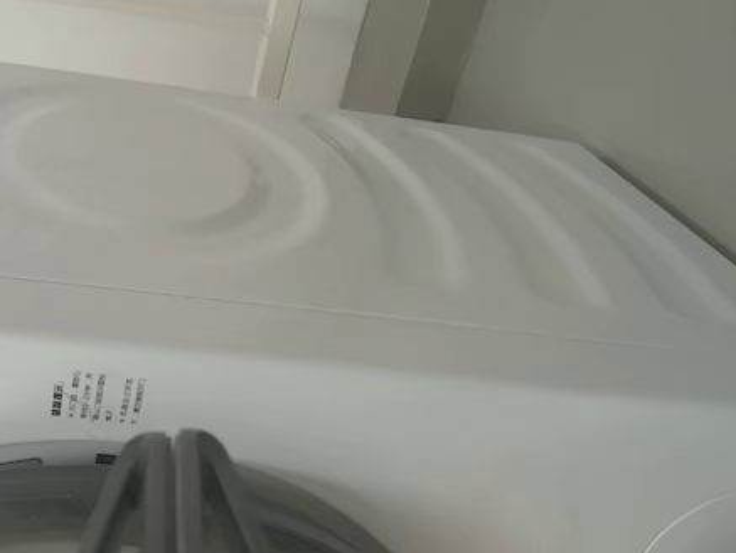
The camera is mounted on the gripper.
So how far away from us is the point at [583, 312] in this picture? Round it. Answer: 59 cm.
How far is it from the point at [469, 520] over to the point at [647, 548]? Round it. Answer: 12 cm.
How much distance separates the camera from the point at [435, 34]? Round it. Answer: 124 cm.
Which one is deeper in the image, the point at [733, 498] or the point at [253, 58]? Answer: The point at [253, 58].
please estimate depth for the point at [106, 348]
Round it. Answer: 40 cm.
So how far away from us is the point at [647, 548] in this picture? Round it. Answer: 54 cm.
How far away does the point at [469, 520] sit from the point where this was shot? Round it. Answer: 49 cm.
